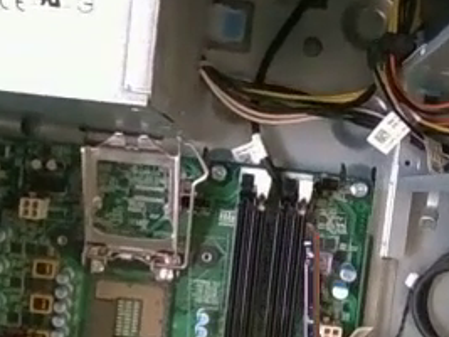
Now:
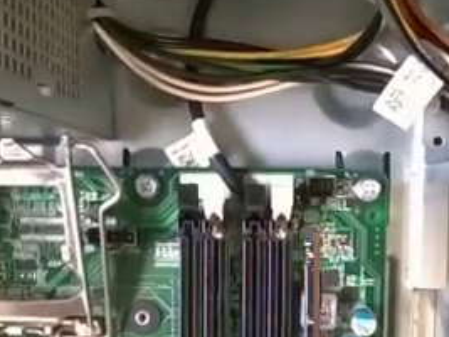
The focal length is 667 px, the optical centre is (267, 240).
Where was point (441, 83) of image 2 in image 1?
[409, 129]
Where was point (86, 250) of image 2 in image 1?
[179, 209]
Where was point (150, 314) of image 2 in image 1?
[212, 255]
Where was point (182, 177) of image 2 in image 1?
[242, 169]
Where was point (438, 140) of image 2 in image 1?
[407, 162]
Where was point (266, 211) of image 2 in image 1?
[295, 196]
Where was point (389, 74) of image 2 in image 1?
[379, 118]
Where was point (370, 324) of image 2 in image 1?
[352, 274]
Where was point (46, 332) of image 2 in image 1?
[146, 259]
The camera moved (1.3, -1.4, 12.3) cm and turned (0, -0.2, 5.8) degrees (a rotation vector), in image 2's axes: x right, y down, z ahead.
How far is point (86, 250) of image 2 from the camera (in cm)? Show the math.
Same point in image 1: (179, 209)
Lens distortion: small
With the camera's turn undone = (179, 209) rotated by (0, 0.2, -5.8) degrees = (179, 218)
Shift in x = 179 − 86 = 93 px
Pixels from centre = 179 − 267 = -88 px
Depth = (focal length × move right − pixels from centre × move ahead) ÷ shift = (667 × 1.3 − (-88) × 12.3) ÷ 93 = (867.1 − (-1082.4)) ÷ 93 = 1949.5 ÷ 93 = 21.0 cm
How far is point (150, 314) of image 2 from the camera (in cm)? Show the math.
Same point in image 1: (212, 255)
Lens distortion: small
With the camera's turn undone = (212, 255) rotated by (0, 0.2, -5.8) degrees = (216, 260)
Shift in x = 216 − 150 = 66 px
Pixels from centre = 216 − 267 = -51 px
Depth = (focal length × move right − pixels from centre × move ahead) ÷ shift = (667 × 1.3 − (-51) × 12.3) ÷ 66 = (867.1 − (-627.3)) ÷ 66 = 1494.4 ÷ 66 = 22.6 cm
